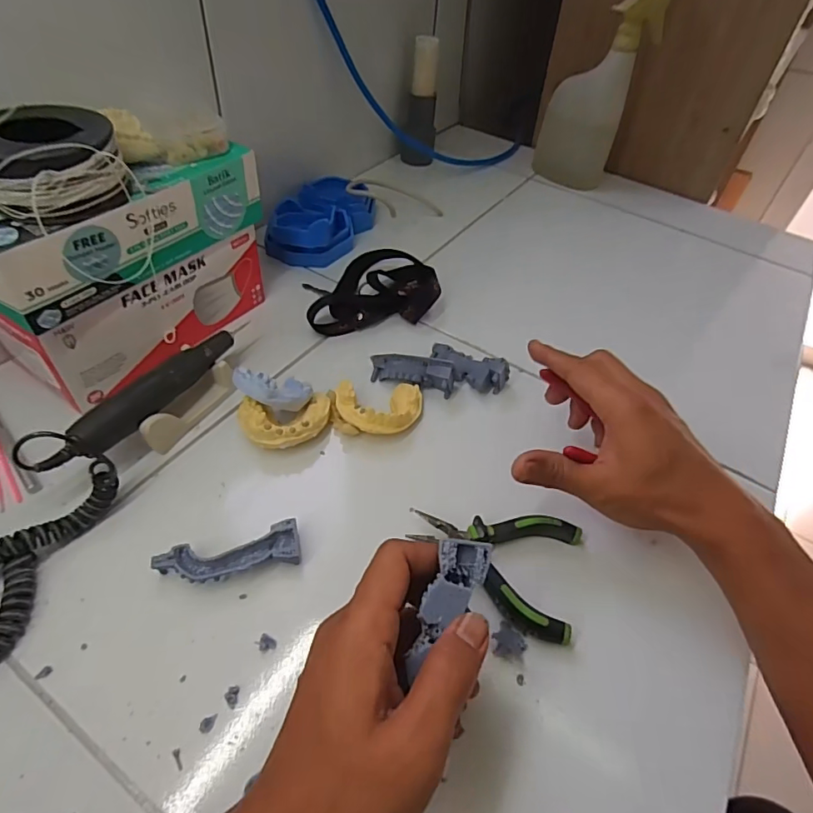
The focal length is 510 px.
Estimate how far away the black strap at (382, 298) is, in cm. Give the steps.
Edges: (306, 312), (441, 291)
Physical span ≈ 14.3 cm
Span in the image = sqrt((441 - 306)^2 + (312 - 291)^2) = 137 px
Depth = focal length * physical span / span in the image = 510 * 14.3 / 137 = 53.2 cm
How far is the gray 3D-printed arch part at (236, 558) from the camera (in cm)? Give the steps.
Edges: (153, 569), (299, 540)
Physical span ≈ 9.6 cm
Span in the image = sqrt((299 - 153)^2 + (569 - 540)^2) = 149 px
Depth = focal length * physical span / span in the image = 510 * 9.6 / 149 = 32.9 cm
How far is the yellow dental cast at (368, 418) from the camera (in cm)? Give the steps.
Edges: (333, 407), (422, 411)
Physical span ≈ 7.4 cm
Span in the image = sqrt((422 - 333)^2 + (411 - 407)^2) = 89 px
Depth = focal length * physical span / span in the image = 510 * 7.4 / 89 = 42.4 cm
